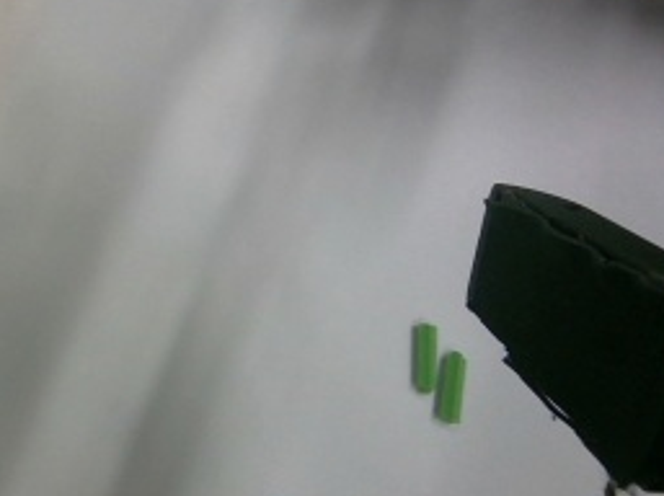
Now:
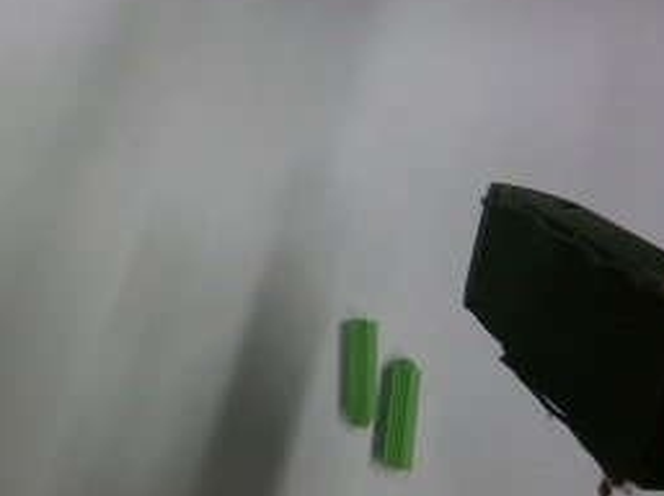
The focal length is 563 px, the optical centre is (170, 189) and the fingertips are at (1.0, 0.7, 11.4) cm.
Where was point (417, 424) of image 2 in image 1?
[463, 395]
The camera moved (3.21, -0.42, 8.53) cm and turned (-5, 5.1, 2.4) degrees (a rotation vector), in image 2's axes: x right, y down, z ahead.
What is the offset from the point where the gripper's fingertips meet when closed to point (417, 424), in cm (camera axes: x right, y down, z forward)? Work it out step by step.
In image 1: (463, 395)
Lens distortion: small
With the camera's turn undone = (463, 395) rotated by (5, -5.1, -2.4) degrees = (402, 323)
Shift in y = 323 - 424 = -101 px
Pixels from centre = 323 - 189 = 134 px
Depth = (focal length * move down - pixels from centre * move ahead) / shift = (563 * (-0.42) - 134 * 8.53) / (-101) = (-236.46 - 1143.02) / (-101) = -1379.48 / (-101) = 13.7 cm
Right of the camera = (x - centre x) * depth / focal length = (417 - 170) * 13.7 / 563 = 6.0 cm
Down from the camera = (y - centre y) * depth / focal length = (424 - 189) * 13.7 / 563 = 5.7 cm
From the fingertips = (right, down, depth) - fingertips = (6.0, 5.7, 13.7) - (1.0, 0.7, 11.4) = (5.0, 5.0, 2.3) cm
Between the fingers? no
